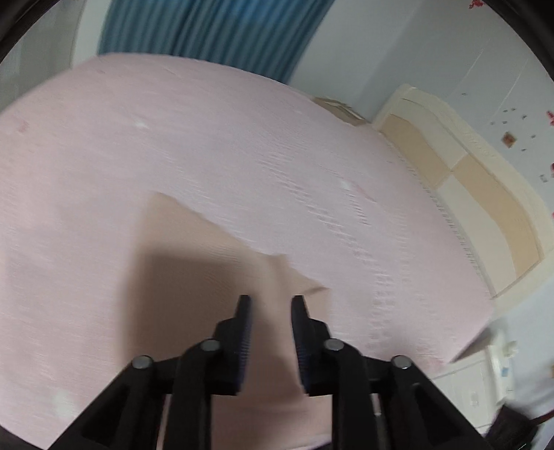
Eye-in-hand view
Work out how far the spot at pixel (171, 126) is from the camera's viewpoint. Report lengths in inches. 18.0
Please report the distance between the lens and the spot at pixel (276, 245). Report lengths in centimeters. 34.4
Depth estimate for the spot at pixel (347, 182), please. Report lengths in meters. 0.644
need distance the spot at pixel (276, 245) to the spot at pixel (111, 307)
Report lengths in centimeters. 24.4
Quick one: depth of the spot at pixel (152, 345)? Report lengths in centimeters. 17.7
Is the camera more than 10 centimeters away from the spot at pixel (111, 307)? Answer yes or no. yes
